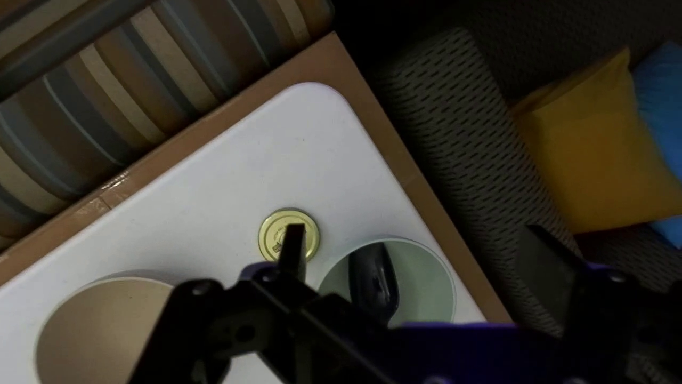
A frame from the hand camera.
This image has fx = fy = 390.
Tell me the distance between the spot at (x=380, y=154) and the spot at (x=186, y=55). (Unit: metres) Digits only. -> 0.238
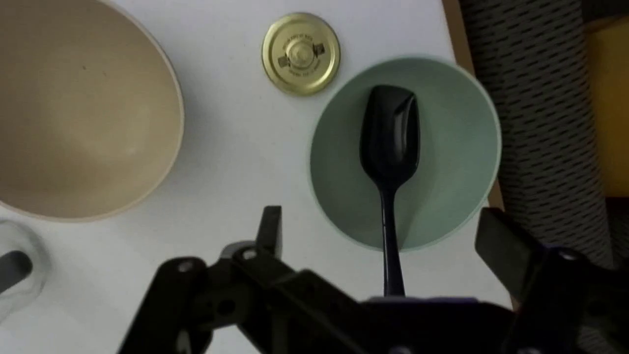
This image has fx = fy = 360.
Tell me the distance between the spot at (x=14, y=331) and the spot at (x=498, y=238). (Unit: metres) Digits only. -> 0.410
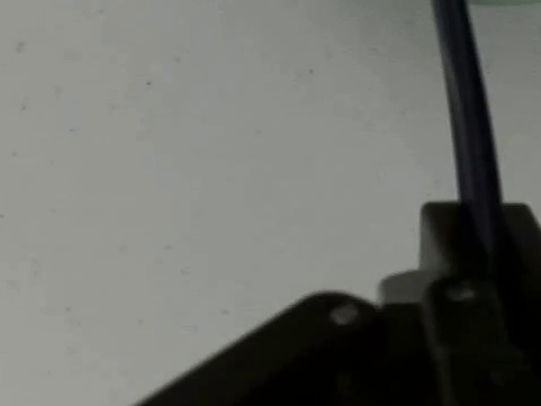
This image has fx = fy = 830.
Tell me the distance between the spot at (x=122, y=195) and the spot at (x=308, y=21). (Unit: metres) Digits only. -> 0.077
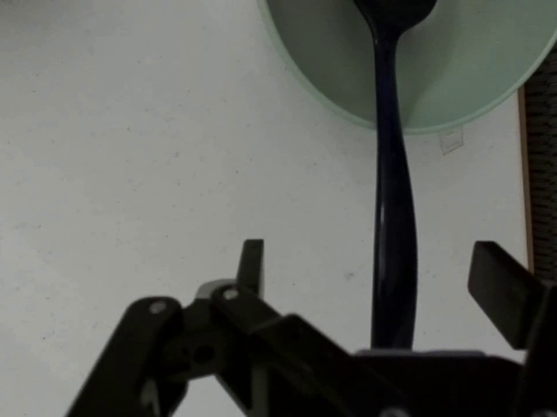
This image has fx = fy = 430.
Tell me the distance between the spot at (x=520, y=399) and the spot at (x=10, y=234). (Unit: metres) Digits only. -> 0.259
